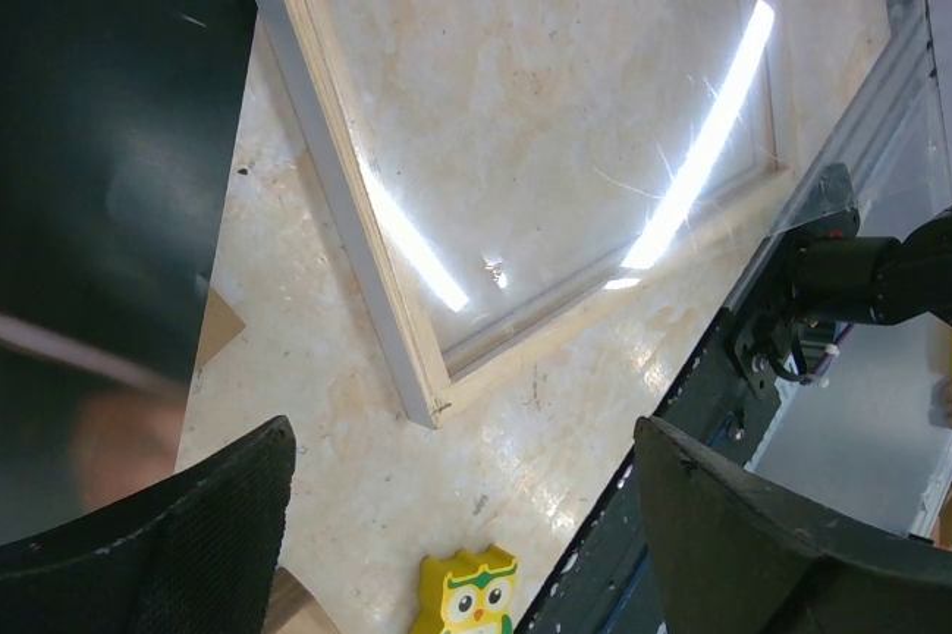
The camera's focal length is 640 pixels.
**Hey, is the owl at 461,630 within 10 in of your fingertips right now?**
yes

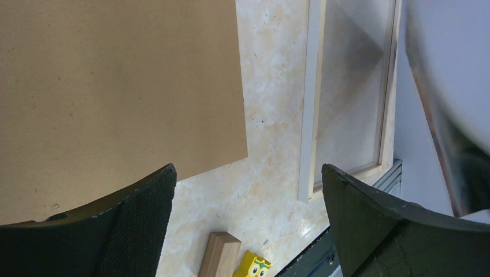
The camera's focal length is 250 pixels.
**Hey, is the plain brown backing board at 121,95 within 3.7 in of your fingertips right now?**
no

